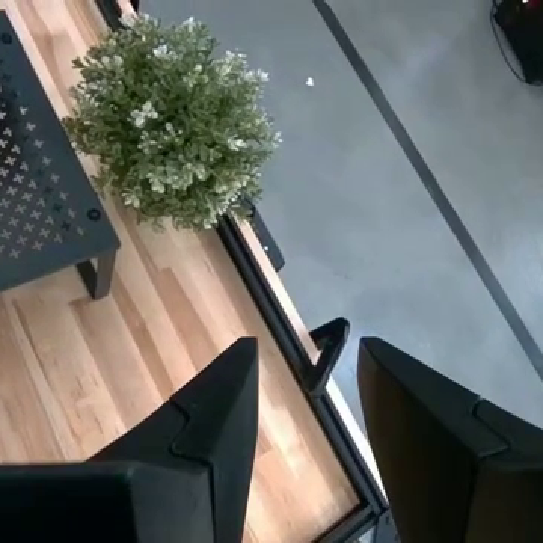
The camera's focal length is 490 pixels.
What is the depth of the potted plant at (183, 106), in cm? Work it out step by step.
Physical span: about 14.9 cm
Opposite edges: (115, 195), (225, 53)
Span in pixels = sqrt((225 - 115)^2 + (195 - 53)^2) = 180 px
Depth = focal length * physical span / span in pixels = 490 * 14.9 / 180 = 40.6 cm
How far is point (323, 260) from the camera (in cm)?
165.5
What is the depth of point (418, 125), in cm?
206.0
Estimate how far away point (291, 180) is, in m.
1.732
